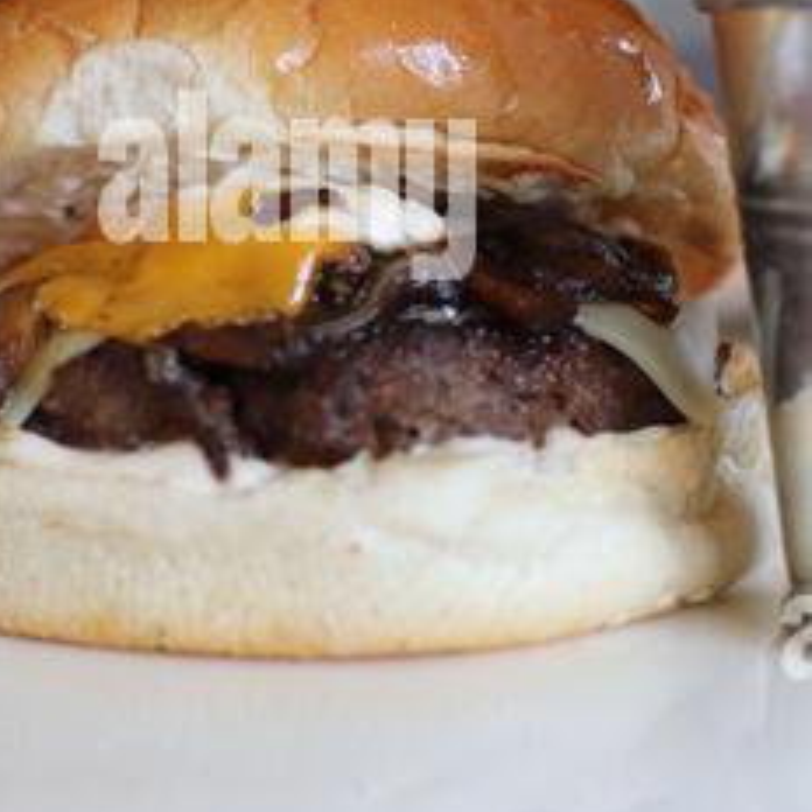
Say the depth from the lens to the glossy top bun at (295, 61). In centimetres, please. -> 49.5 cm
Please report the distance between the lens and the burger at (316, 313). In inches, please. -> 19.1 in
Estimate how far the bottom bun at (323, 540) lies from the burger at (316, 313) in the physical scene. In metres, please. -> 0.029 m
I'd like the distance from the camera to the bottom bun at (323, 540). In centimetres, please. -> 48.2 cm
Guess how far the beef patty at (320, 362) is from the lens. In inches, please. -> 18.9 in
